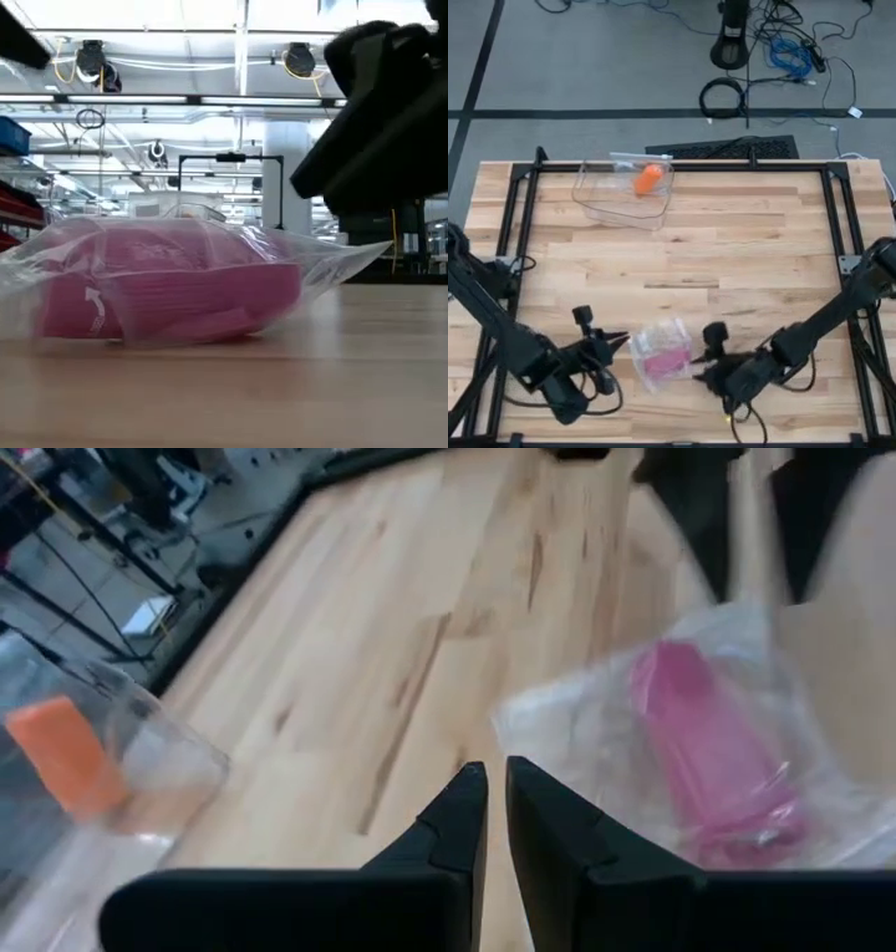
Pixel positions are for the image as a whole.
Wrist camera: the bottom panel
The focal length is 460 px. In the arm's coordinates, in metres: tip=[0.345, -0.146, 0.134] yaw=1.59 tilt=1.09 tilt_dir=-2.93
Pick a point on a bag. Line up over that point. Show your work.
Bag: at (701, 756)
Where the gripper would land: (582, 936)
Gap right in the picture: about 0.079 m
Gap up in the picture: about 0.079 m
Picture right, in the arm's axes = (cos(yaw), sin(yaw)) = (cos(1.59), sin(1.59)) = (-0.019, 1.000)
Picture up, in the arm's axes = (-sin(yaw), cos(yaw)) = (-1.000, -0.019)
Move = gap right * picture right + gap up * picture up = 0.079 * (-0.019, 1.000) + 0.079 * (-1.000, -0.019) = (-0.081, 0.077) m
Goal = tip + move = (0.345, -0.146) + (-0.081, 0.077) = (0.264, -0.069) m
Length of the move = sqrt((-0.081)^2 + 0.077^2) = 0.112 m
Lined up to begin with (within 0.02 m)? 0.112 >= 0.02, so no
